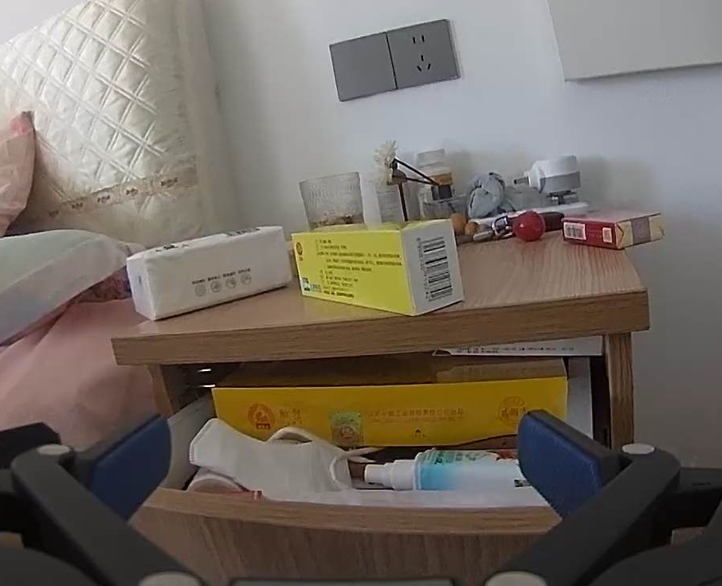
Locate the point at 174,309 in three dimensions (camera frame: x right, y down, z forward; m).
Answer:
(-0.158, 0.014, 0.484)

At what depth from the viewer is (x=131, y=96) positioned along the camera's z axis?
2.476 feet

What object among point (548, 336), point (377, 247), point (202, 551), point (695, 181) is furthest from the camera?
point (695, 181)

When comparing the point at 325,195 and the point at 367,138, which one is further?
the point at 367,138

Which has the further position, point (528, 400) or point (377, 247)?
point (528, 400)

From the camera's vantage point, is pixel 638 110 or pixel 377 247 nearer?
pixel 377 247

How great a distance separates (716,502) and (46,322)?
0.65 metres

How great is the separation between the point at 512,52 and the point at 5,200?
74.3 centimetres

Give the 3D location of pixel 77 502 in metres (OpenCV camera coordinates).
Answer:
(-0.039, 0.030, 0.072)

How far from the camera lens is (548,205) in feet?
2.26

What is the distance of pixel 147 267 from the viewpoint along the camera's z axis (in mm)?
471

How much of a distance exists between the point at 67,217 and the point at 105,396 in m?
0.40

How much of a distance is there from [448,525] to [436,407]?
231 millimetres

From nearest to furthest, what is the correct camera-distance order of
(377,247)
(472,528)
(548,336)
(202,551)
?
(472,528) → (202,551) → (548,336) → (377,247)

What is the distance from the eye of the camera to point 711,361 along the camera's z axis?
0.74 meters

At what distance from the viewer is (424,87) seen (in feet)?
2.53

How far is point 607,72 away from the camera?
0.67 meters

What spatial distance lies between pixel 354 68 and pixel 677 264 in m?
0.53

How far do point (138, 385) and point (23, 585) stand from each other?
1.864 feet

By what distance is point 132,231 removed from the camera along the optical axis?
783 millimetres

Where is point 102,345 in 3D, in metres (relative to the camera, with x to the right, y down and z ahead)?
(-0.271, 0.056, 0.580)

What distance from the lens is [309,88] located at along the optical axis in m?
0.82

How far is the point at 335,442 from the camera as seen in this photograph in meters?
0.44
